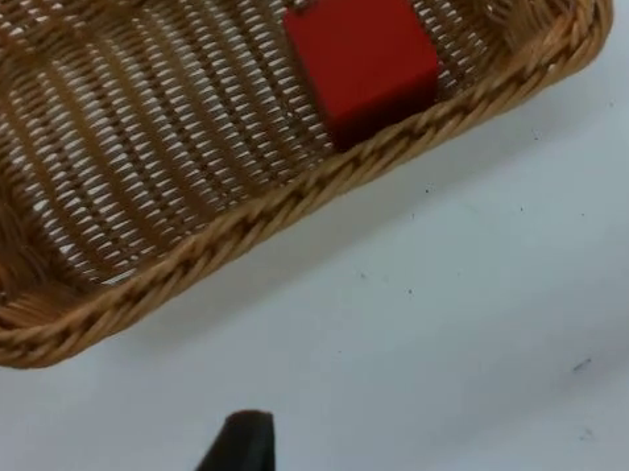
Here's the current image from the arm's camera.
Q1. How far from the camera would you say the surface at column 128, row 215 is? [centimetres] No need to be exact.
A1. 48cm

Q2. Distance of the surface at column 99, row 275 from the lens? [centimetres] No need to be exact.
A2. 46cm

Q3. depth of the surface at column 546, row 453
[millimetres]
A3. 422mm

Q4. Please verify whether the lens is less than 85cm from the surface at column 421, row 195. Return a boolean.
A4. True

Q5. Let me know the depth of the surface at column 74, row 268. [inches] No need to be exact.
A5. 18in

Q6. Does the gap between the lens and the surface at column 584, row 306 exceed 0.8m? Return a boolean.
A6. False

